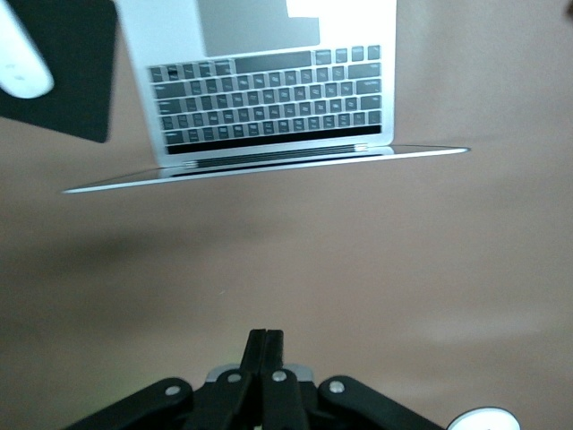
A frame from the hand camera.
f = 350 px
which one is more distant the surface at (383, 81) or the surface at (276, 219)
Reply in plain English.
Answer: The surface at (276, 219) is further.
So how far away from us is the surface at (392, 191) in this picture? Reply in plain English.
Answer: Maybe 47.4 centimeters.
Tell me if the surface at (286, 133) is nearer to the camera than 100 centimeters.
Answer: Yes.
